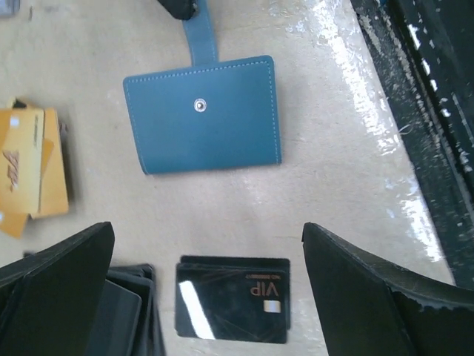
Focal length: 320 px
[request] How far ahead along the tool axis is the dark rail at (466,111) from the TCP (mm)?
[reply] Something like 95 millimetres.
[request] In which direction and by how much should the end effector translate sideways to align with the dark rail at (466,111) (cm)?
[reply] Around 17.2 centimetres right.
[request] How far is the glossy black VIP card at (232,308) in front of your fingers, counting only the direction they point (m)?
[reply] Roughly 0.008 metres.
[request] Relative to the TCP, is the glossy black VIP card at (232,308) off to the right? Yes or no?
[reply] Yes
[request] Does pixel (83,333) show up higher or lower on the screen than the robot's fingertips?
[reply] Pixel (83,333) is lower in the shot.
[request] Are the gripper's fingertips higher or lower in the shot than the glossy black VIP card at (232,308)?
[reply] The gripper's fingertips are higher in the shot.
